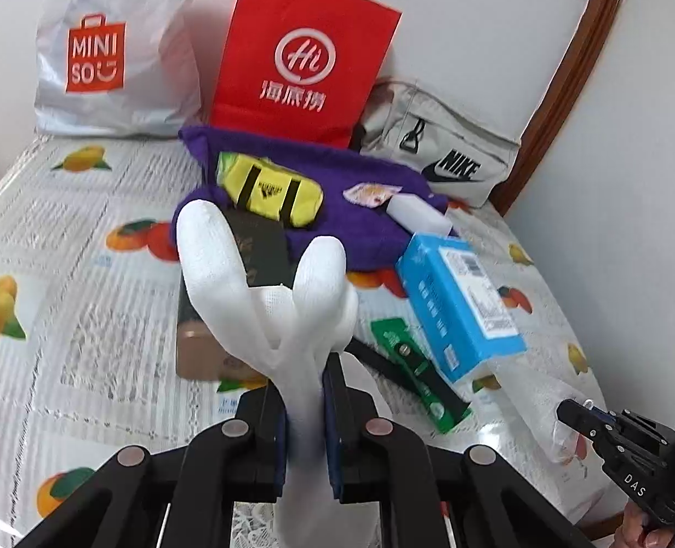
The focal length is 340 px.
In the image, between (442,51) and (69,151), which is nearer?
(69,151)

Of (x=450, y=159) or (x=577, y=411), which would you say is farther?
(x=450, y=159)

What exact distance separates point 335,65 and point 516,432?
52.1 centimetres

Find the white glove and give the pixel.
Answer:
(264, 292)

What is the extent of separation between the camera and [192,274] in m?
0.094

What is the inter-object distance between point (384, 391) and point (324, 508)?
17.9cm

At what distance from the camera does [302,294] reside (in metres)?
0.107

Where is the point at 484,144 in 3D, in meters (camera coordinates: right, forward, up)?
(0.287, 0.573, 0.247)

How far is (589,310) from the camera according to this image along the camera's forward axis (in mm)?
585

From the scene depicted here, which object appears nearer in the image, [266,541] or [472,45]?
[266,541]

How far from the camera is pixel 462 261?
0.356 meters

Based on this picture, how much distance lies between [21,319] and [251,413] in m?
0.235

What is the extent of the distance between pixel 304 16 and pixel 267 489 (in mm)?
495

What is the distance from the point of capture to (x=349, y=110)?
0.479 meters

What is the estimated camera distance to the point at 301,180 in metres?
0.368

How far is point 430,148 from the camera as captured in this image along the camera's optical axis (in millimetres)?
537

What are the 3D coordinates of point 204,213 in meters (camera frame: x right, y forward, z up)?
(-0.042, 0.100, 0.019)

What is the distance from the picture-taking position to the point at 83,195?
28.2 centimetres
